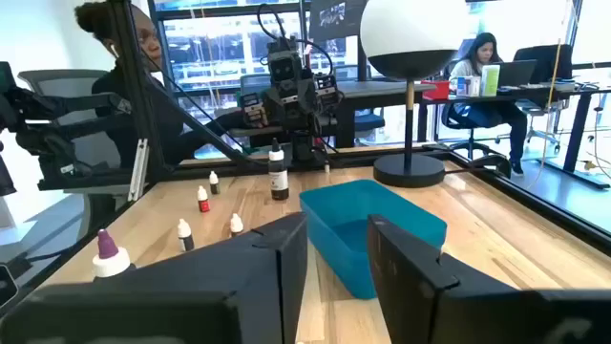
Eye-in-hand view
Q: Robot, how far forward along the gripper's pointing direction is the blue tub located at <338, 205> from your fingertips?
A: Looks like 13.4 in.
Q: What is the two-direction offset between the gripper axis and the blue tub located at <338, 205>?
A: It's 1.2 in right and 6.3 in down in the gripper's frame.
